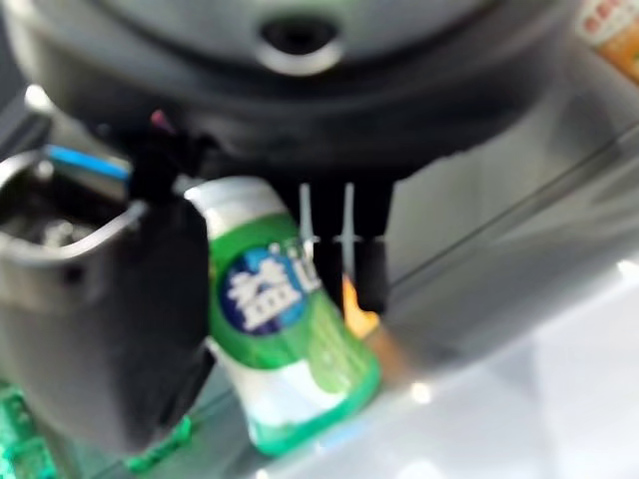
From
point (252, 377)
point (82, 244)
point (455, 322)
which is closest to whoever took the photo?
point (82, 244)

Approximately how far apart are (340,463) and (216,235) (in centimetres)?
5.9

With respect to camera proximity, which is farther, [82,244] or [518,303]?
[518,303]

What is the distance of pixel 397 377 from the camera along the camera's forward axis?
0.074 meters

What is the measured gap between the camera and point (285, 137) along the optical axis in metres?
0.062

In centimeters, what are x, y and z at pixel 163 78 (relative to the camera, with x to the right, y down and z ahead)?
(-3.0, -3.3, 5.8)

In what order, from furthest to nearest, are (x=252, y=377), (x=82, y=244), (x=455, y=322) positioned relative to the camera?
1. (x=455, y=322)
2. (x=252, y=377)
3. (x=82, y=244)

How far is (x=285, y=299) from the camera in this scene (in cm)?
6.8

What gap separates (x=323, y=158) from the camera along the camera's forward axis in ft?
0.230

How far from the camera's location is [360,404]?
66 millimetres

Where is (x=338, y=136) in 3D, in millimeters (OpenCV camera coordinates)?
(4, -24, 63)

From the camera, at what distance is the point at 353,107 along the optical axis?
5.6cm

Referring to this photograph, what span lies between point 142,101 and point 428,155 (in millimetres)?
65

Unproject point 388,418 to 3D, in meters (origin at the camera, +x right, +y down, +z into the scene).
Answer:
(0.016, 0.037, 0.067)

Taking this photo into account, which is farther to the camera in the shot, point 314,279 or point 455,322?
point 455,322

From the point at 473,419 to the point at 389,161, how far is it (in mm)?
59

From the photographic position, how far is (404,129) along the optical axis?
0.062 meters

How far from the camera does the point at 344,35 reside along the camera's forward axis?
1.86 inches

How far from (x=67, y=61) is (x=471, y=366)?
10.4 cm

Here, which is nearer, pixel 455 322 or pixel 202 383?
pixel 202 383

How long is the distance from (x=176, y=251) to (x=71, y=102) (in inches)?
1.90

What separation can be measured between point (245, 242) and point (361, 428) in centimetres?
5.0

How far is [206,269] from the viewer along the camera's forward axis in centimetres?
6.1
